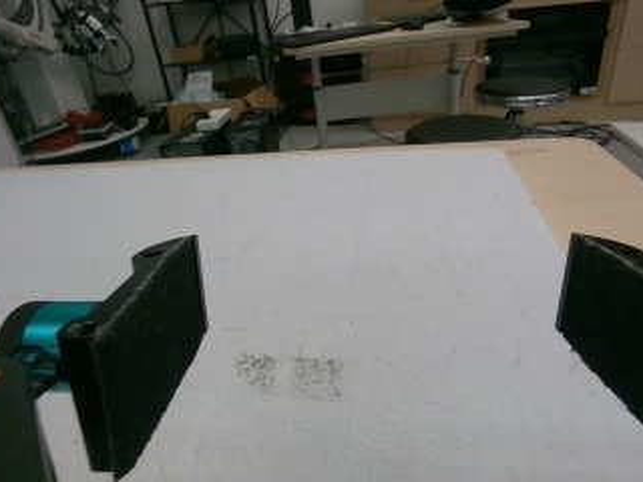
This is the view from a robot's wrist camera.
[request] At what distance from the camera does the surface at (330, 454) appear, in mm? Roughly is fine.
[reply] Its depth is about 164 mm.
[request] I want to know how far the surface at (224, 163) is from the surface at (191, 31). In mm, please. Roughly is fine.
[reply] About 3237 mm apart.
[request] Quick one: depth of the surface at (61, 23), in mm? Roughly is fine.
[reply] Somewhere near 2709 mm.
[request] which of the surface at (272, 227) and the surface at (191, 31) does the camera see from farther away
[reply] The surface at (191, 31) is deeper.
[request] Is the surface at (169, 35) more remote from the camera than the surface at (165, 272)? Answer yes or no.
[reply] Yes.
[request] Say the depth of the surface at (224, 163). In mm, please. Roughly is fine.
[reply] 463 mm or so.
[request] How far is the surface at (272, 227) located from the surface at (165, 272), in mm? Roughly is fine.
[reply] It's about 242 mm.
